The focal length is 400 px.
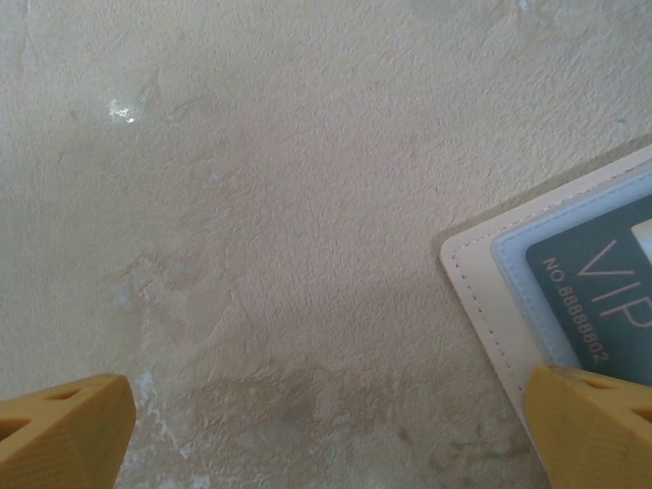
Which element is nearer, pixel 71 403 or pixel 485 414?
pixel 71 403

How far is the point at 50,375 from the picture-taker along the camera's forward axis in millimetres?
125

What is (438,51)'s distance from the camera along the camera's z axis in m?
0.105

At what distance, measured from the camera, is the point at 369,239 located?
0.349 feet

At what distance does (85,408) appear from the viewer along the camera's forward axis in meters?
0.078

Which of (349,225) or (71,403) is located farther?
(349,225)

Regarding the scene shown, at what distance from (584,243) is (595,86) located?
0.130 ft

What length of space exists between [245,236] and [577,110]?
0.092 m

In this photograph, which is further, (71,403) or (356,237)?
(356,237)

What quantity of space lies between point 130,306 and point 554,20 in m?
0.141

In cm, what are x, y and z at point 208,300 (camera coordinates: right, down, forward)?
(-3.3, 1.7, 11.5)

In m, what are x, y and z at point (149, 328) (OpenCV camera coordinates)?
(-0.052, 0.026, 0.118)

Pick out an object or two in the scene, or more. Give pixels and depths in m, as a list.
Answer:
- card holder [474, 270]: 0.100 m
- dark card [600, 285]: 0.091 m

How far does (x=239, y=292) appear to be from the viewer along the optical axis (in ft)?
0.371

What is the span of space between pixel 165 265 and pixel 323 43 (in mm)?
79

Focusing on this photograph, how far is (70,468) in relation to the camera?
74 mm

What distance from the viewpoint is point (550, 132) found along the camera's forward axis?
0.099m

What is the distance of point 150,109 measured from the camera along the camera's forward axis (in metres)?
0.123
